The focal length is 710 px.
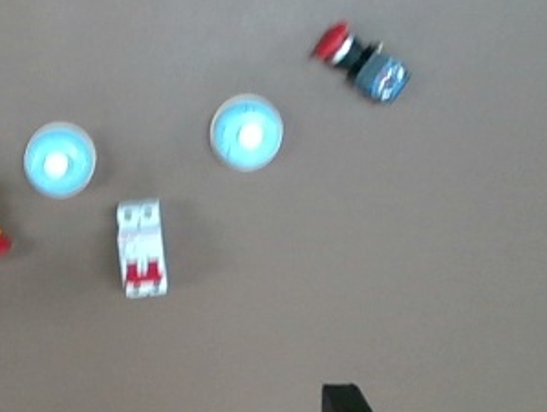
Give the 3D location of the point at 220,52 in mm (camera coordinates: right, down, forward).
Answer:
(-48, -139, 633)

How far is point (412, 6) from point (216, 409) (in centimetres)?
41.6

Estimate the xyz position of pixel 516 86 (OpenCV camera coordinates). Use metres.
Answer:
(0.219, -0.110, 0.678)

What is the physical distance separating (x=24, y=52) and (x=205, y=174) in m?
0.199

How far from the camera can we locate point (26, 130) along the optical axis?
61.8 centimetres

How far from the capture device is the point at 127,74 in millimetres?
624

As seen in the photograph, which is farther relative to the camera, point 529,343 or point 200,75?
point 529,343

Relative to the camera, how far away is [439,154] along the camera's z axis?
26.73 inches

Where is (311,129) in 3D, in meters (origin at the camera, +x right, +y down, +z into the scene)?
(0.034, -0.071, 0.658)

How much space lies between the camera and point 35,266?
0.641 metres

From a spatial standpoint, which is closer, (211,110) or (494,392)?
(211,110)

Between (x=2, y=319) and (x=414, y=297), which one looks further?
(x=414, y=297)

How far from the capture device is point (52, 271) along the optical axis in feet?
2.115

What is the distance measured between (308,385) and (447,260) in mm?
175

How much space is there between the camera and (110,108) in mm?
627

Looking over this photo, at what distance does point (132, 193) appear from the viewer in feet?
2.112

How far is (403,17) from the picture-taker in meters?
0.651

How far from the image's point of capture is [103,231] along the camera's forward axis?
2.118 feet

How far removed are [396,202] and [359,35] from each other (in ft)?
0.514

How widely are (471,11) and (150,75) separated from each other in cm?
29.4

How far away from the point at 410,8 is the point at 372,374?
0.343m
